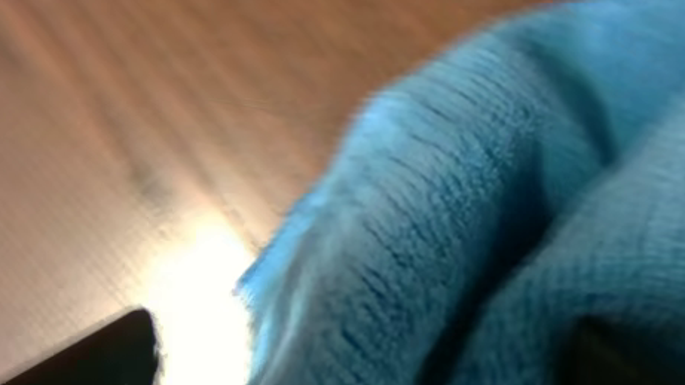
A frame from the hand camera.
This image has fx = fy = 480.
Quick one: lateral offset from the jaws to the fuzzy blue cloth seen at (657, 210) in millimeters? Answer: 57 millimetres to the right.
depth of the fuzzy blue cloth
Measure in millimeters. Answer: Roughly 91 millimetres.
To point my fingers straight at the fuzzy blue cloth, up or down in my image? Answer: Go up to aim at the fuzzy blue cloth.
